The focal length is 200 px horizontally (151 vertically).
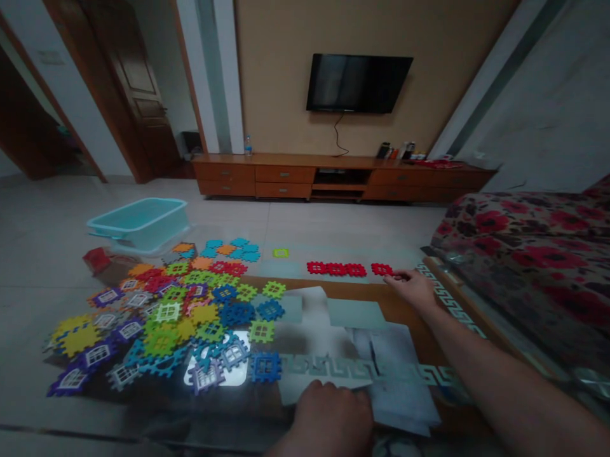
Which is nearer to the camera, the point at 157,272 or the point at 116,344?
the point at 116,344

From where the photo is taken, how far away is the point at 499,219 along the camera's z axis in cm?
95.4

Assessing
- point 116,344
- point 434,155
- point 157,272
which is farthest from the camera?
point 434,155

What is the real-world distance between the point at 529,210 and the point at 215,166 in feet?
6.173

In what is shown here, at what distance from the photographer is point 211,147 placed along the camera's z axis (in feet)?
5.818

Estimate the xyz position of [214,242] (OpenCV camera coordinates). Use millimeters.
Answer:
(-311, 65, 640)

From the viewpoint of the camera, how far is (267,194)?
1.809 metres

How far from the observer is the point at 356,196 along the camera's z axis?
2.038m

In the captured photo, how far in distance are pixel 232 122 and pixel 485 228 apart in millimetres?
1952

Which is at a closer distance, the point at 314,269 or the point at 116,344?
the point at 116,344

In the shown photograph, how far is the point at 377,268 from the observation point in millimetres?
584

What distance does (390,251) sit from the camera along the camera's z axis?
5.358ft

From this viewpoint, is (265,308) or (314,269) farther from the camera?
(314,269)

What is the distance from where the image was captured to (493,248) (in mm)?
947

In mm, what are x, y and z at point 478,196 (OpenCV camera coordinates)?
(818, -200, 1058)

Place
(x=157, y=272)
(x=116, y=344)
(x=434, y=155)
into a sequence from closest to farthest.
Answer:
(x=116, y=344) → (x=157, y=272) → (x=434, y=155)

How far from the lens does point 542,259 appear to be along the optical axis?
32.31 inches

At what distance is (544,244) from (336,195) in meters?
1.357

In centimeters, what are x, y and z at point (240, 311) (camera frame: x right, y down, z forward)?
(-14.2, 24.1, 41.6)

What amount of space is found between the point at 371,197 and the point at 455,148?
3.044 ft

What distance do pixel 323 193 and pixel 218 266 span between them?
5.150 ft

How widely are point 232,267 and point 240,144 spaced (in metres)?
1.758

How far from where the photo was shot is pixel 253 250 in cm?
61.8
